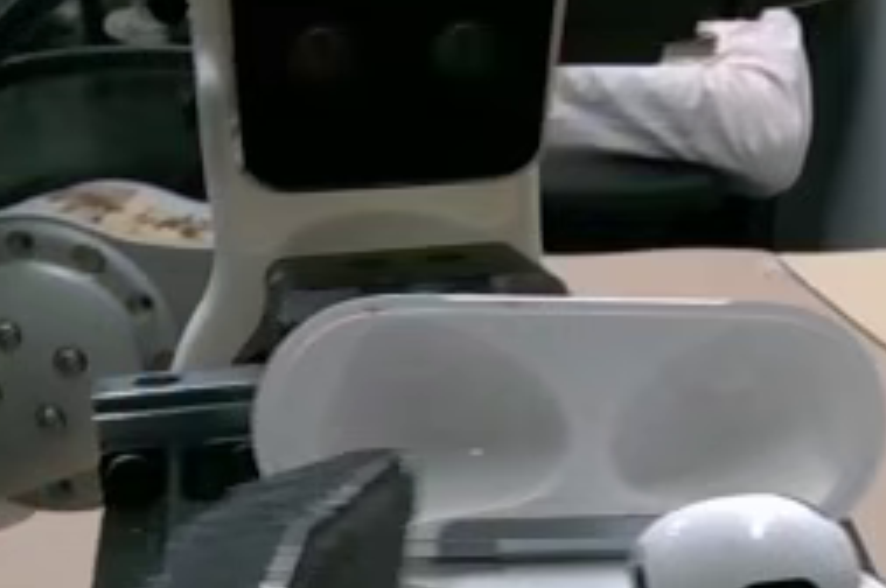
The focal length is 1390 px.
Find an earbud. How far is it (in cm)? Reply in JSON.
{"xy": [747, 579], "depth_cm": 10.8}
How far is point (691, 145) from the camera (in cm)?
110.3
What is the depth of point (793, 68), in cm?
111.8
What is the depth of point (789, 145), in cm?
110.8
